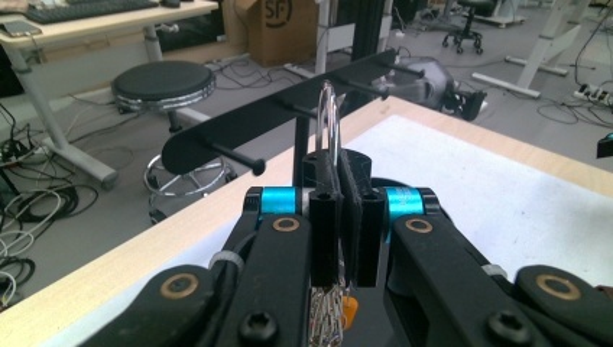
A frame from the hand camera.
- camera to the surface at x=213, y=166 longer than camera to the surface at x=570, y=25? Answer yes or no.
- No
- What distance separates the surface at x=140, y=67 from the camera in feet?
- 3.5 feet.
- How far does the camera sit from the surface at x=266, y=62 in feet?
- Roughly 8.1 feet.
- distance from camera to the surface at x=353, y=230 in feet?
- 0.3 feet from the camera.
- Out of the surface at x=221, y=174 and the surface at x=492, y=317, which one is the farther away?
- The surface at x=221, y=174 is more distant.
